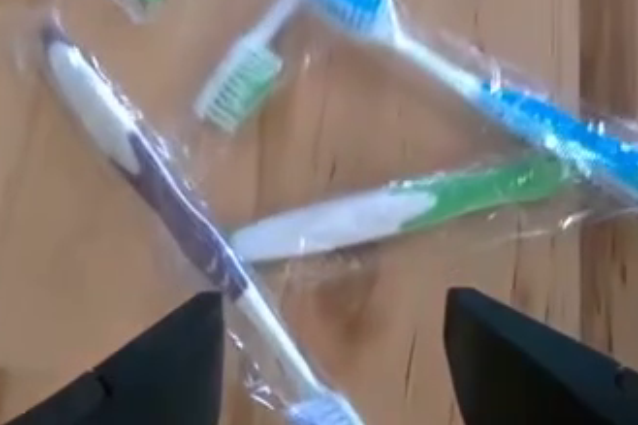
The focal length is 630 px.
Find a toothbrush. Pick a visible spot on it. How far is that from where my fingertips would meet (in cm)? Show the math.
Where the fingertips would meet: pixel (347, 310), depth: about 10.9 cm
Toothbrush: pixel (637, 175), depth: about 17.9 cm
Ahead = object depth - fingertip depth = 17.9 - 10.9 = 7.0 cm
Right of the fingertips: about 9.0 cm
Down from the fingertips: about -2.6 cm
Total distance = sqrt(ahead^2 + right^2 + down^2) = sqrt(7.0^2 + 9.0^2 + (-2.6)^2) = 11.7 cm
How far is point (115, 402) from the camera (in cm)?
6.6
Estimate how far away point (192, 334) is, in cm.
8.5
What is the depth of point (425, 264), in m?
0.183
